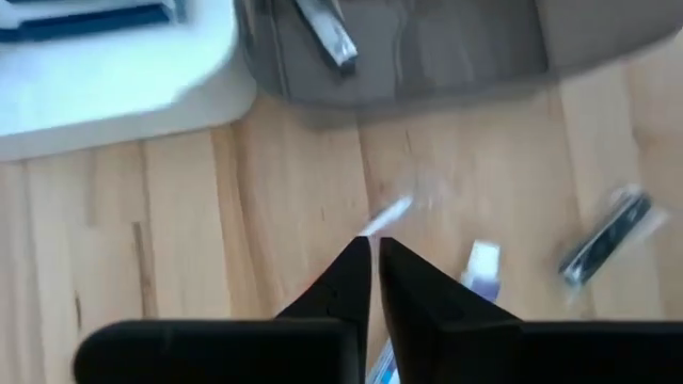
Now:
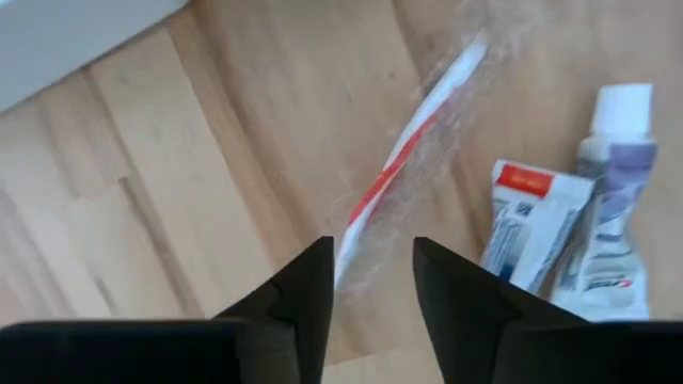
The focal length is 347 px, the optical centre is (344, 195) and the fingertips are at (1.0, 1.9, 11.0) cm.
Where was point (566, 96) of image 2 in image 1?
[455, 241]
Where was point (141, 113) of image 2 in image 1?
[171, 177]
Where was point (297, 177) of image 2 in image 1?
[272, 253]
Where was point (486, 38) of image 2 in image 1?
[413, 196]
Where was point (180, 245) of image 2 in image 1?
[162, 284]
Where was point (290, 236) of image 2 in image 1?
[254, 295]
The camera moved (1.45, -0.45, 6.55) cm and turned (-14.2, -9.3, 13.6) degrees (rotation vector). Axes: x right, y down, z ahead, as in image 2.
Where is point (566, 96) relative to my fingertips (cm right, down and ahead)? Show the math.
Match in image 1: (455, 241)
Lens distortion: small
Corrected for the turn = (455, 241) rotated by (14.2, 9.3, -13.6) degrees = (520, 119)
Parallax in x = 520 - 566 = -46 px
Pixels from centre = 520 - 344 = 176 px
Depth = (focal length * move right - pixels from centre * move ahead) / parallax = (347 * 1.45 - 176 * 6.55) / (-46) = (503.15 - 1152.8) / (-46) = -649.65 / (-46) = 14.1 cm
Right of the camera = (x - centre x) * depth / focal length = (566 - 344) * 14.1 / 347 = 9.0 cm
Down from the camera = (y - centre y) * depth / focal length = (96 - 195) * 14.1 / 347 = -4.0 cm
Offset = (right, down, depth) - fingertips = (9.0, -4.0, 14.1) - (1.0, 1.9, 11.0) = (8.0, -5.9, 3.1) cm
Would the fingertips close on that exact spot? no
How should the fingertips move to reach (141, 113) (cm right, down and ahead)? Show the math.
Match in image 1: (171, 177)
Lens distortion: small
Corrected for the turn = (171, 177) rotated by (14.2, 9.3, -13.6) degrees = (223, 127)
Parallax in x = 223 - 141 = 82 px
Pixels from centre = 223 - 344 = -121 px
Depth = (focal length * move right - pixels from centre * move ahead) / parallax = (347 * 1.45 - (-121) * 6.55) / 82 = (503.15 - (-792.55)) / 82 = 1295.7 / 82 = 15.8 cm
Right of the camera = (x - centre x) * depth / focal length = (141 - 344) * 15.8 / 347 = -9.2 cm
Down from the camera = (y - centre y) * depth / focal length = (113 - 195) * 15.8 / 347 = -3.7 cm
Offset = (right, down, depth) - fingertips = (-9.2, -3.7, 15.8) - (1.0, 1.9, 11.0) = (-10.2, -5.6, 4.8) cm
Would the fingertips close on that exact spot? no
